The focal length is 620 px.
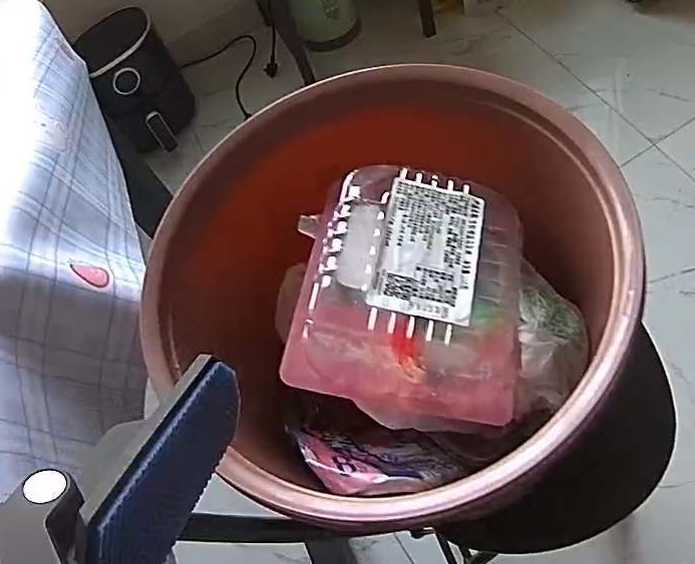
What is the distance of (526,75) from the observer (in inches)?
48.99

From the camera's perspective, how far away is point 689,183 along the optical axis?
100.2 centimetres

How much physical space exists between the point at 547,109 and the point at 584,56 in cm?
108.3

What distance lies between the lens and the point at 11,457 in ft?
0.785

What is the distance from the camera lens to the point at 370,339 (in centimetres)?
30.5

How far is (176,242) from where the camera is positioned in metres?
0.338

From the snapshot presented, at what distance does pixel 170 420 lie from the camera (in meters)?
0.099

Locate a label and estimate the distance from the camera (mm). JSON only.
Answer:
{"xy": [415, 287], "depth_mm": 296}

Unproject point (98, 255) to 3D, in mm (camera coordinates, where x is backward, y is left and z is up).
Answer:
(-354, 152, 11)

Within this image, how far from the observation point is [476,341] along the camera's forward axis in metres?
0.304

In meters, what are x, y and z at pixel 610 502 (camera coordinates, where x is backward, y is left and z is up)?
(-0.430, -0.193, -0.180)

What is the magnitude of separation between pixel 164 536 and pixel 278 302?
1.019 feet

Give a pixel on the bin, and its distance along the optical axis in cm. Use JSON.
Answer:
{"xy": [205, 236], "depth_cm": 35.4}

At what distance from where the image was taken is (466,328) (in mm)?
299

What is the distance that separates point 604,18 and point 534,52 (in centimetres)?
20.8

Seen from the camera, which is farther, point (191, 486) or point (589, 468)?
point (589, 468)

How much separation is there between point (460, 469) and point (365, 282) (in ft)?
0.375

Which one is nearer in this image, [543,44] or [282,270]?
[282,270]

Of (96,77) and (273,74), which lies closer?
(96,77)
